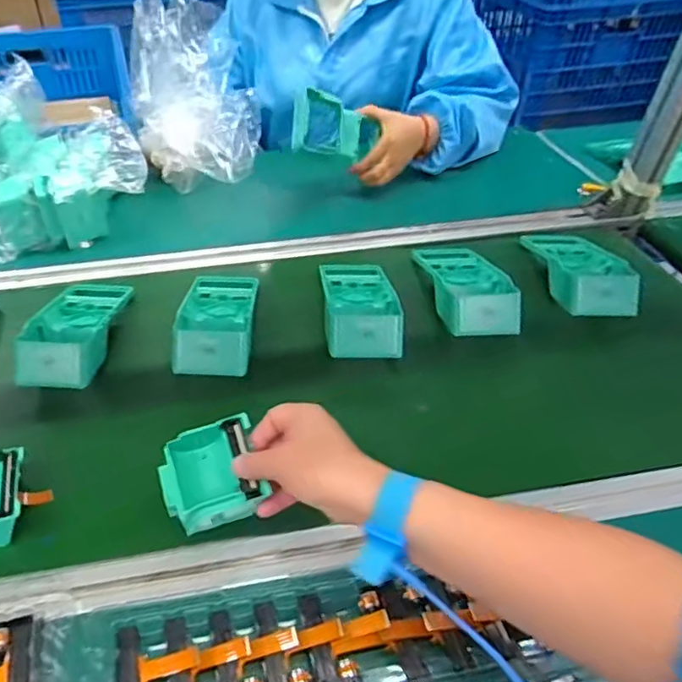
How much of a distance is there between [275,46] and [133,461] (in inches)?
34.05

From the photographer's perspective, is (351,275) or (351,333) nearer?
(351,333)

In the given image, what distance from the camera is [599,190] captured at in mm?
993

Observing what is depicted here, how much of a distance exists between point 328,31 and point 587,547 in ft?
3.30

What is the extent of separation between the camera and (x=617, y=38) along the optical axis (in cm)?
213.1

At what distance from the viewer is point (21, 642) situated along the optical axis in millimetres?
351

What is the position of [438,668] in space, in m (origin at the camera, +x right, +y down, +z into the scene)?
(0.065, 0.226, 0.396)

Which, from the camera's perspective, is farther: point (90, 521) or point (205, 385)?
point (205, 385)

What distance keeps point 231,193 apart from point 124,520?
60.1 cm

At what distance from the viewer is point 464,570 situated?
34.3cm

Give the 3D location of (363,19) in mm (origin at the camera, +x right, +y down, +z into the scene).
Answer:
(31, -557, 1050)

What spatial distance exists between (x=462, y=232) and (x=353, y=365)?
1.126 feet

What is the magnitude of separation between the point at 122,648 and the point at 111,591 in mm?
49

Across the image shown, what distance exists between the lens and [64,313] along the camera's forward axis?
2.119 ft

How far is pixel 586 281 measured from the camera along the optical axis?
73.2 cm

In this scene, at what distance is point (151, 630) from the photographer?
0.39 meters

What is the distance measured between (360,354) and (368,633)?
11.57 inches

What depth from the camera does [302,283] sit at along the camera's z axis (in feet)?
2.46

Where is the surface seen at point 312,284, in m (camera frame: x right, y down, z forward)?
(-0.041, -0.071, 0.747)

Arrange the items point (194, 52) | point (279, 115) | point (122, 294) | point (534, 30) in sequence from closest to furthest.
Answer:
point (122, 294) → point (194, 52) → point (279, 115) → point (534, 30)

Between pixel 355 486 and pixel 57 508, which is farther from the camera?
pixel 57 508

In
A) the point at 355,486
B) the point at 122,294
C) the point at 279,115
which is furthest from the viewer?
the point at 279,115

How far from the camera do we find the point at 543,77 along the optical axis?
6.837ft
